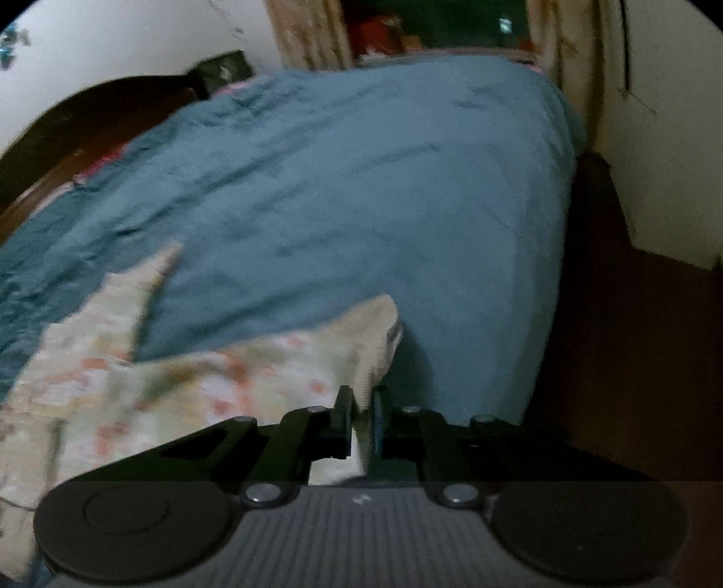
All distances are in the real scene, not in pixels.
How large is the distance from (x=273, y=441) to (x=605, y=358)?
0.866 metres

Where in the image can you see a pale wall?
[669, 136]

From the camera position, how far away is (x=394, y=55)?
6.008 feet

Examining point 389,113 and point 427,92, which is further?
point 427,92

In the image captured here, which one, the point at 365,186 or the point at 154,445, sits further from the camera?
the point at 365,186

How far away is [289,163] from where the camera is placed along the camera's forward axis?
0.464 meters

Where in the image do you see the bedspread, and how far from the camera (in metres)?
(362, 204), 0.316 metres

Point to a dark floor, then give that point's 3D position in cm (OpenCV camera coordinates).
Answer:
(633,362), at (68.4, 12.4, 63.5)

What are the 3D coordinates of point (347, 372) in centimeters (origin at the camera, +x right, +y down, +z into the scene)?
(-0.8, 3.5, 19.3)

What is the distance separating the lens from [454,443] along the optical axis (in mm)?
79

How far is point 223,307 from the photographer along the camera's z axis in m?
0.250

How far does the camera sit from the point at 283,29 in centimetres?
173.2

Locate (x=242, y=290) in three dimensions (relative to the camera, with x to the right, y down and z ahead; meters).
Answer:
(-0.096, -0.018, 0.259)

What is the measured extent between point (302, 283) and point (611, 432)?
2.364ft

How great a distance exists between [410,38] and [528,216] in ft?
8.519

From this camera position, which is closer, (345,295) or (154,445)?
(154,445)

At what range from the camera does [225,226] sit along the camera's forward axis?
35.0cm

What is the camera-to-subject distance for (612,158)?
1135mm

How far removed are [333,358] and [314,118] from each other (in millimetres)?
660

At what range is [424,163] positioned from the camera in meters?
0.359
